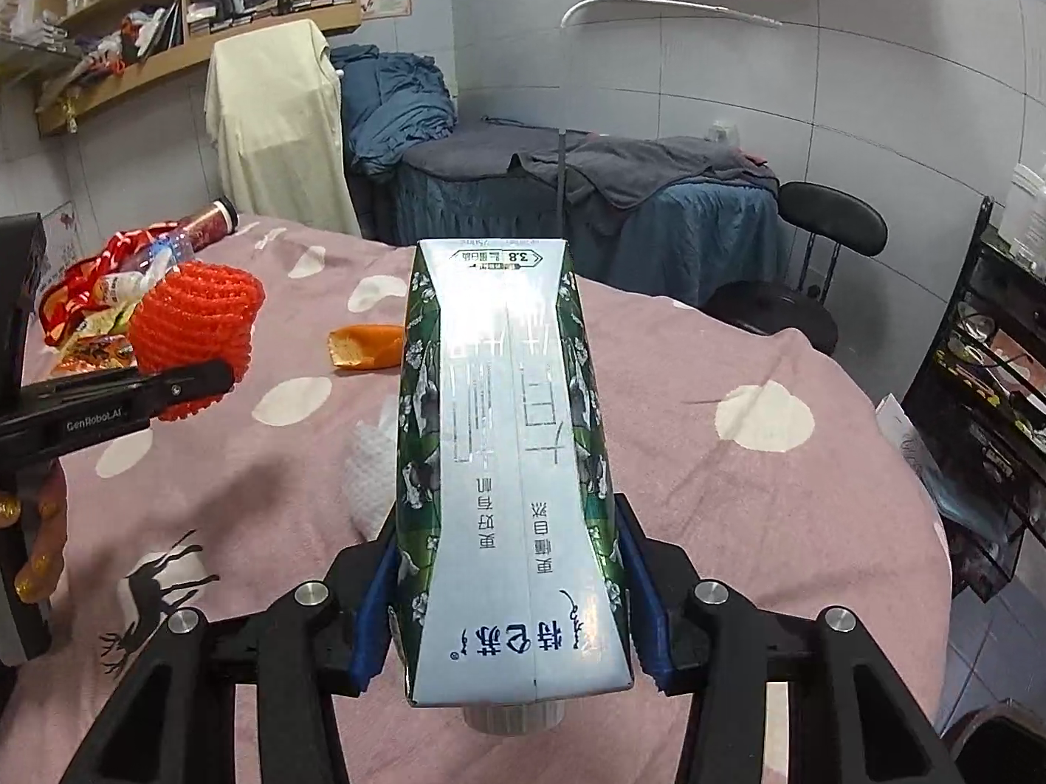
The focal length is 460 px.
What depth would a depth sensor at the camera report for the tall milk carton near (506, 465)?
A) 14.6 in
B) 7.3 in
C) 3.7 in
C) 3.7 in
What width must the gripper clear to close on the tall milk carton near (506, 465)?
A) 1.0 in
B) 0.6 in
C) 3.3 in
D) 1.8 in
D) 1.8 in
